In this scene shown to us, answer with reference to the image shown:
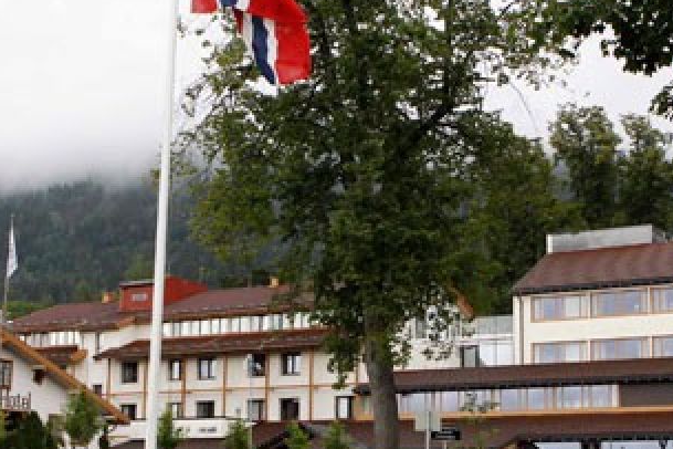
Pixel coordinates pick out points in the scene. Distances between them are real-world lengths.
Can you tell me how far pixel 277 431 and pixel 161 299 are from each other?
55.8 metres

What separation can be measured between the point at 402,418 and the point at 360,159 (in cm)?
3116

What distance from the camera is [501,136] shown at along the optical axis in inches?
1407

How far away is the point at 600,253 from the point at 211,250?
42.6 metres

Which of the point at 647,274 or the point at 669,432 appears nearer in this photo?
the point at 669,432

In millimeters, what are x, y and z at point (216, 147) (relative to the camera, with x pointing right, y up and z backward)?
(-3101, 1979, -35074)

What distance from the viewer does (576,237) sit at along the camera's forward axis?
7810 centimetres

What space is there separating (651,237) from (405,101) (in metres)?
43.7

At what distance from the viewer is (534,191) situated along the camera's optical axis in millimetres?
38386

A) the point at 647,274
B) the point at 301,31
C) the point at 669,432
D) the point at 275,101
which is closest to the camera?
the point at 301,31

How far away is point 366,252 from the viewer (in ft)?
107

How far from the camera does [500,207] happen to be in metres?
37.2

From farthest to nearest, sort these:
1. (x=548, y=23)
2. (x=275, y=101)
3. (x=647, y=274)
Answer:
(x=647, y=274), (x=275, y=101), (x=548, y=23)

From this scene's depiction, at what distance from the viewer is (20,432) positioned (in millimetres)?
57919

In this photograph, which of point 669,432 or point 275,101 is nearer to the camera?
point 275,101

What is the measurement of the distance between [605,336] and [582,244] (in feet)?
29.0

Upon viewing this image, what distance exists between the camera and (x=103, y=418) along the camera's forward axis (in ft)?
218

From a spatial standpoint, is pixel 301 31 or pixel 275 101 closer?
pixel 301 31

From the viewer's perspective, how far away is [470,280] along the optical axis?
116ft

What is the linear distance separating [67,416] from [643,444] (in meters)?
25.8

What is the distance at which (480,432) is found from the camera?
5456 centimetres

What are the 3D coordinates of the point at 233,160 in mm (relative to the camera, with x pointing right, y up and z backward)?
(-2602, 1610, -34519)

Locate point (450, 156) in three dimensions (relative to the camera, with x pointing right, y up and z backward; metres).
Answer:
(2.97, 1.79, -36.19)
